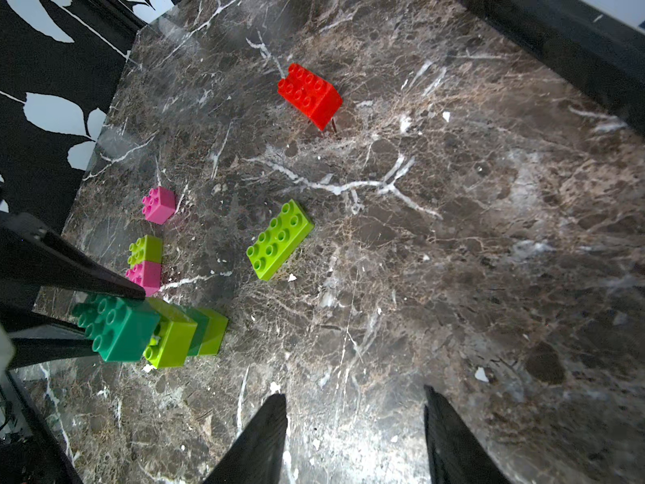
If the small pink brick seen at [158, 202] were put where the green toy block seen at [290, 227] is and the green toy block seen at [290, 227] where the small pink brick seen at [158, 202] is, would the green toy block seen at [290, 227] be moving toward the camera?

no

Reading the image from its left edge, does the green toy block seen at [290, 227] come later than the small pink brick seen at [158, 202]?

yes

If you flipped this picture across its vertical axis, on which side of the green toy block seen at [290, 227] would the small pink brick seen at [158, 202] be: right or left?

right

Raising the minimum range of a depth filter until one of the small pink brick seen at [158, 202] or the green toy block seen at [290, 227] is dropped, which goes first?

the green toy block

